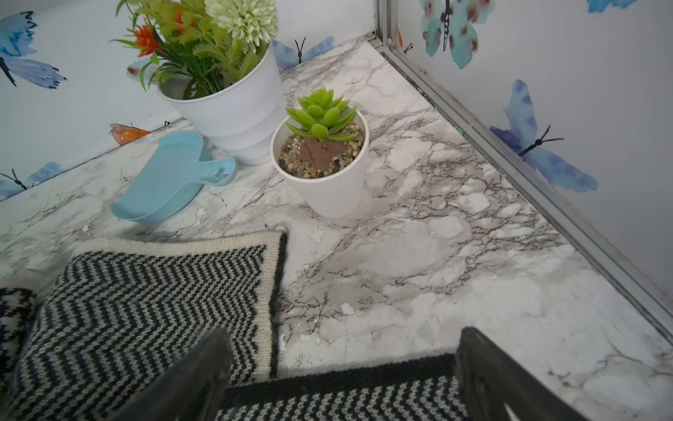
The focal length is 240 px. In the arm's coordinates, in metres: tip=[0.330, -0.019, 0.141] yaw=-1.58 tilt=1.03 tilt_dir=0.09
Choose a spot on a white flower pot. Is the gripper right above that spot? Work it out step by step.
White flower pot: pixel (237, 116)
Going straight down, the gripper lands at: (364, 357)
Offset right in the picture ≈ -0.118 m
Offset up in the picture ≈ 0.202 m
Picture right, in the arm's axes = (cos(yaw), sin(yaw)) = (cos(-1.58), sin(-1.58)) = (-0.009, -1.000)
Picture up, in the arm's axes = (-sin(yaw), cos(yaw)) = (1.000, -0.009)
Move = offset right · picture right + offset up · picture up = -0.118 · (-0.009, -1.000) + 0.202 · (1.000, -0.009) = (0.203, 0.116) m
Target = tip + move = (0.330, -0.019) + (0.203, 0.116) = (0.533, 0.097) m
Length of the move = √(0.203² + 0.116²) = 0.234 m
Lined up (within 0.02 m)? 0.234 ≥ 0.02, so no
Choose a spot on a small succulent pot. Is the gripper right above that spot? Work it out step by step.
Small succulent pot: pixel (330, 190)
Going straight down, the gripper lands at: (364, 357)
Offset right in the picture ≈ -0.018 m
Offset up in the picture ≈ 0.116 m
Picture right, in the arm's axes = (cos(yaw), sin(yaw)) = (cos(-1.58), sin(-1.58)) = (-0.009, -1.000)
Picture up, in the arm's axes = (-sin(yaw), cos(yaw)) = (1.000, -0.009)
Move = offset right · picture right + offset up · picture up = -0.018 · (-0.009, -1.000) + 0.116 · (1.000, -0.009) = (0.116, 0.017) m
Target = tip + move = (0.330, -0.019) + (0.116, 0.017) = (0.446, -0.002) m
Length of the move = √(0.116² + 0.017²) = 0.117 m
Lined up (within 0.02 m)? 0.117 ≥ 0.02, so no
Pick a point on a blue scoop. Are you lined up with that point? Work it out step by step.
Blue scoop: pixel (178, 168)
Going straight down, the gripper lands at: (364, 357)
Offset right in the picture ≈ -0.257 m
Offset up in the picture ≈ 0.217 m
Picture right, in the arm's axes = (cos(yaw), sin(yaw)) = (cos(-1.58), sin(-1.58)) = (-0.009, -1.000)
Picture up, in the arm's axes = (-sin(yaw), cos(yaw)) = (1.000, -0.009)
Move = offset right · picture right + offset up · picture up = -0.257 · (-0.009, -1.000) + 0.217 · (1.000, -0.009) = (0.219, 0.255) m
Target = tip + move = (0.330, -0.019) + (0.219, 0.255) = (0.549, 0.236) m
Length of the move = √(0.219² + 0.255²) = 0.336 m
Lined up (within 0.02 m)? 0.336 ≥ 0.02, so no
